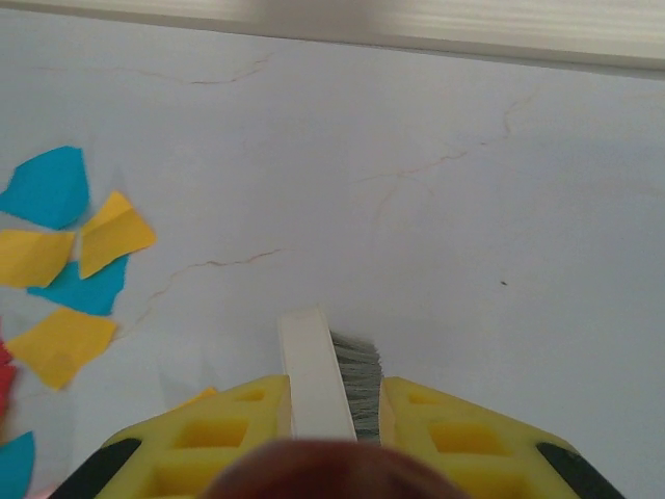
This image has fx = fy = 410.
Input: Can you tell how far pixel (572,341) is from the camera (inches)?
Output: approx. 10.1 in
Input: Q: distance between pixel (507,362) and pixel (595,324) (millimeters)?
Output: approx. 67 mm
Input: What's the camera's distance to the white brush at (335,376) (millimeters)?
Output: approx. 165 mm
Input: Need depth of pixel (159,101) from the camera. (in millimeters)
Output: approx. 336 mm
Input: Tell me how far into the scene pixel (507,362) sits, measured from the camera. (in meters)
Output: approx. 0.249 m
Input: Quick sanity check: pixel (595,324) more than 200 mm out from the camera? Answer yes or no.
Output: yes
